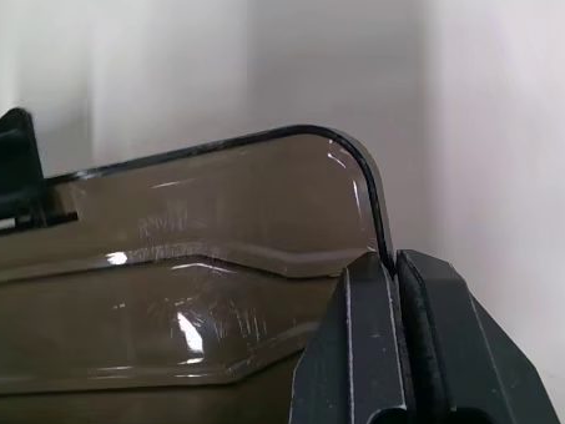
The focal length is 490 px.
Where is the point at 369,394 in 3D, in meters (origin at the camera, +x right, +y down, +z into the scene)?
(0.011, 0.023, 0.059)

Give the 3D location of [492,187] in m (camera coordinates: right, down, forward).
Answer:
(0.050, -0.006, 0.115)

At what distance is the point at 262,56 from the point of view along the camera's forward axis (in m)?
0.14

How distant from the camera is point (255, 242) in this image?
4.58 inches

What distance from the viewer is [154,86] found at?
0.514 ft

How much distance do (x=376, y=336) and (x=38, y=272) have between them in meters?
0.11

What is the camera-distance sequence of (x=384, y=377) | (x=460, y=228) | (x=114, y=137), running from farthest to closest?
(x=114, y=137)
(x=460, y=228)
(x=384, y=377)

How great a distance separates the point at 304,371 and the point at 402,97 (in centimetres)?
8.5

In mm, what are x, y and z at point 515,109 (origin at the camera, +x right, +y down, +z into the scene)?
(57, -25, 117)

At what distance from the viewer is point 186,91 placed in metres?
0.15

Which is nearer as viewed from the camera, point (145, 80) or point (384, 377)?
point (384, 377)

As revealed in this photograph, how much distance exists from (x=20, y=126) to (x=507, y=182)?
131 millimetres

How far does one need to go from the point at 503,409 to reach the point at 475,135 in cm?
7.9

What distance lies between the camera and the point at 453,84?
123 millimetres

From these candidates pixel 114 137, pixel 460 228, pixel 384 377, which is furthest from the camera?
pixel 114 137

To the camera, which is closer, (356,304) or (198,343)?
(356,304)

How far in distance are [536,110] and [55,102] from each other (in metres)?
0.15

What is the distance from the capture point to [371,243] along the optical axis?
0.11 metres

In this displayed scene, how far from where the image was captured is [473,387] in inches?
2.30

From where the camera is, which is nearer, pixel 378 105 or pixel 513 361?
pixel 513 361

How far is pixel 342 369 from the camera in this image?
6.4 centimetres

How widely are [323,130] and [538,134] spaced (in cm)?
5.1

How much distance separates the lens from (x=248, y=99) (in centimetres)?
14.2
